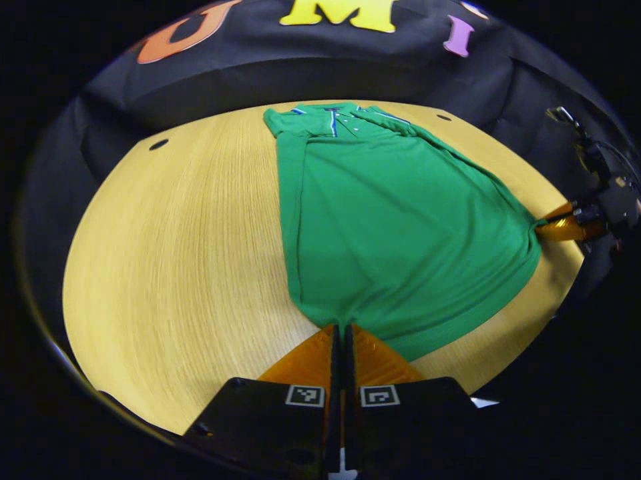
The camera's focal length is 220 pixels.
Input: Depth comparison between the worktop at (186,267) and pixel (481,351): which is farther? Tell me briefly.
Output: I think the worktop at (186,267).
Input: Depth comparison between the shirt at (386,227) and pixel (244,163): which is farther? Tell me briefly.
Output: I think pixel (244,163).
Input: Depth comparison between pixel (292,300) and pixel (478,241): which is farther? Tell me briefly.
Output: I think pixel (478,241).
Input: Depth comparison between pixel (324,329) and pixel (372,277): which is farther? Tell me briefly.
Output: I think pixel (372,277).
Input: what is distance between pixel (478,241) and the shirt at (386,227)
Tell me briefly.
Output: Approximately 10.0 centimeters.
